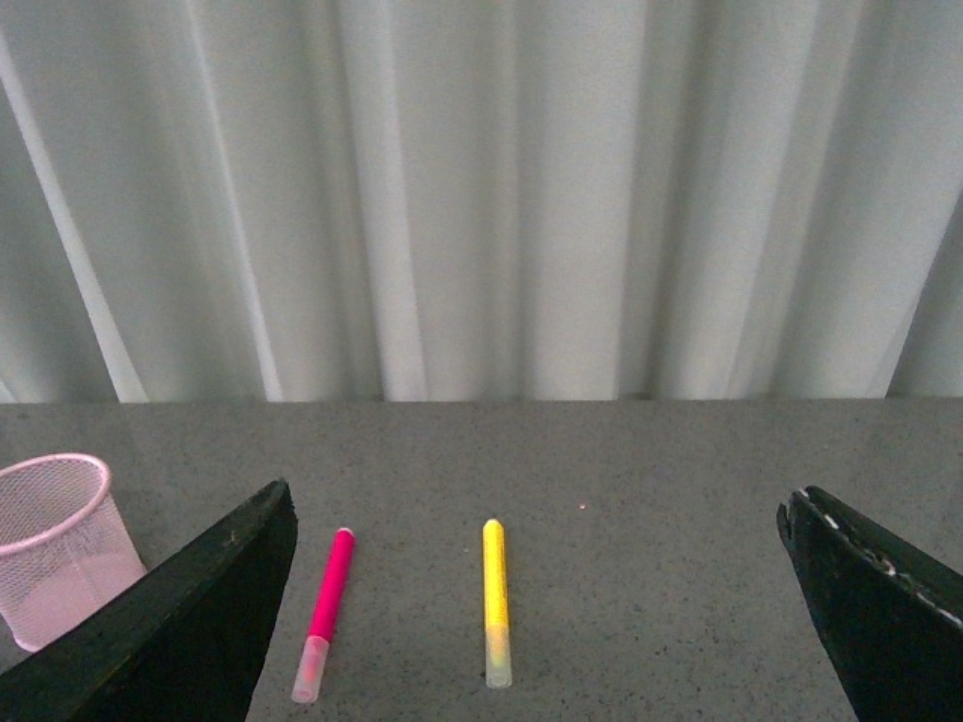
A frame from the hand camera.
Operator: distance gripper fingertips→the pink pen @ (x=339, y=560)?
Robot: 0.377 m
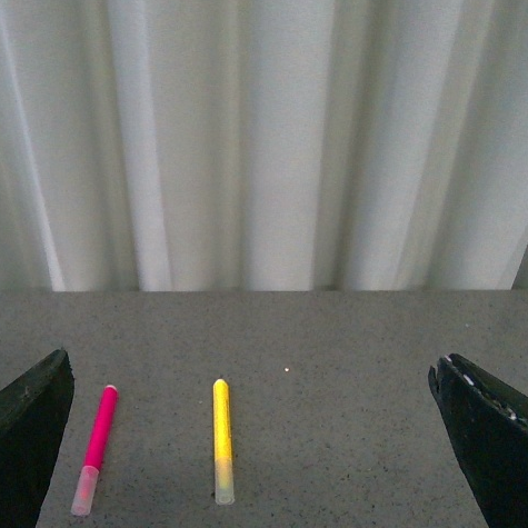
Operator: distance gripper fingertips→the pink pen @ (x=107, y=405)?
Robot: 0.377 m
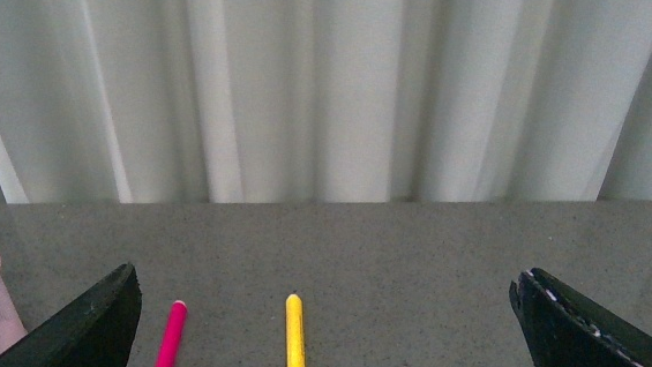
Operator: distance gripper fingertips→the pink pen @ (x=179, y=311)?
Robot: 0.384 m
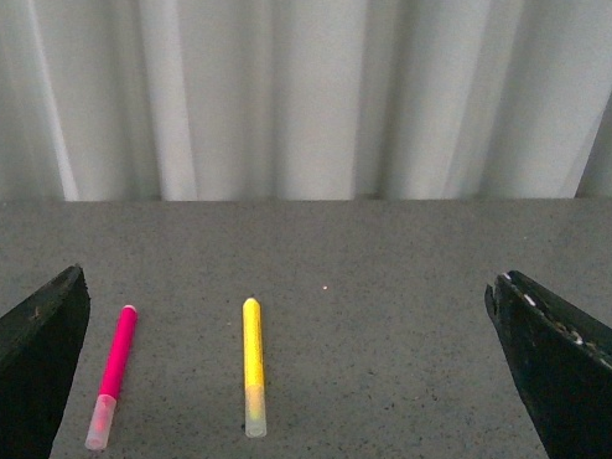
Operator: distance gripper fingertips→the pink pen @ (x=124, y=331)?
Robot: 0.376 m
